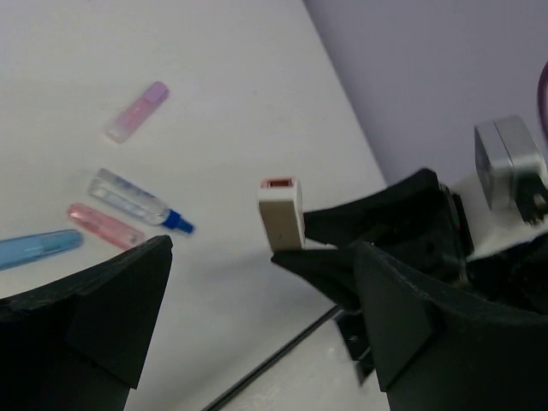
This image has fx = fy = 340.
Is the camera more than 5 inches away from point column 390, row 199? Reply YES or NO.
YES
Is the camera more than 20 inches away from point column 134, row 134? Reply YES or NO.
NO
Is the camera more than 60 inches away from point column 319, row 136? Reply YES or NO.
NO
